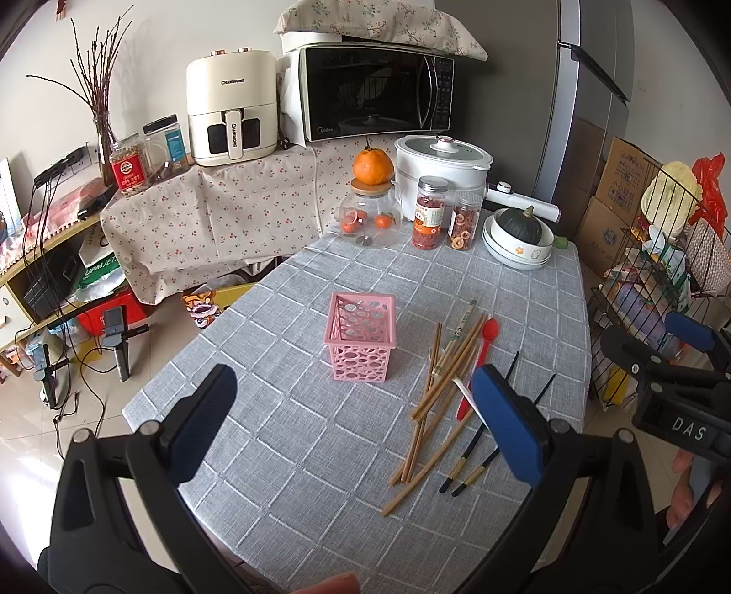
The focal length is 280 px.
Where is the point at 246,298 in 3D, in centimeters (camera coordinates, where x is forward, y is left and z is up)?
(47.8, 19.1, -1.9)

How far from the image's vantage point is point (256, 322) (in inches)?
17.35

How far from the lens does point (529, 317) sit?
17.22 inches

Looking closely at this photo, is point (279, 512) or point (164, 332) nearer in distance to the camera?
point (279, 512)

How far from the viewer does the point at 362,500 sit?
0.822 feet

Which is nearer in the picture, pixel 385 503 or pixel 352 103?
pixel 385 503

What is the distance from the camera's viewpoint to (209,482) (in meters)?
0.250

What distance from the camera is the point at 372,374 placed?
349 millimetres

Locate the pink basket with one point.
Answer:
(360,336)

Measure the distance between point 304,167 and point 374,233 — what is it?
0.848 feet

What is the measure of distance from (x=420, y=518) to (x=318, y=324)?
318 mm

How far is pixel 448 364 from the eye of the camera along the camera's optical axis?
0.362 m

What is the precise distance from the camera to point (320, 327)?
434 millimetres

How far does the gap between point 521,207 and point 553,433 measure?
65.2 cm

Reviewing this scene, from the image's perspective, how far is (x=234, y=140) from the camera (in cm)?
51.6

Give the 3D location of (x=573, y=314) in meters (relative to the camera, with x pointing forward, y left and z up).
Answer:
(0.436, -0.442, -0.053)

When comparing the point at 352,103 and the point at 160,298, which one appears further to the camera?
the point at 160,298

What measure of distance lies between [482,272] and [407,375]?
28.6cm
